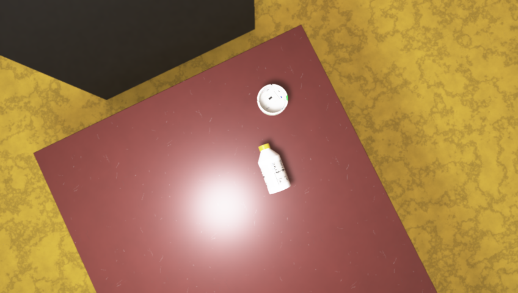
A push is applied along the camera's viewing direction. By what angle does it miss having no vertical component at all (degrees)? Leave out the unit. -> 87
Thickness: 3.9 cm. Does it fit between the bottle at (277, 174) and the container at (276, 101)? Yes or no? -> Yes
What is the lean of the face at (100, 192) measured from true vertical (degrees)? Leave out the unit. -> 90
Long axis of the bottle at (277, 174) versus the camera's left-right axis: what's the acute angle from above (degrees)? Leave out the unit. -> 69
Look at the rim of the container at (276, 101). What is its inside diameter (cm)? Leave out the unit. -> 7.6
